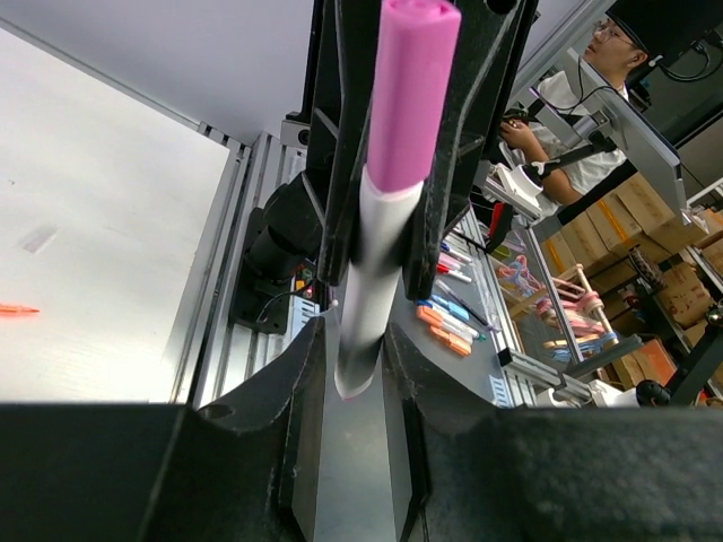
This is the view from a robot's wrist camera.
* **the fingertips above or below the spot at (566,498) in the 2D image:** above
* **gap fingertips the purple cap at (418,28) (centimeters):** 10.3
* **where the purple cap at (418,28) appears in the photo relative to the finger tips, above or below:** above
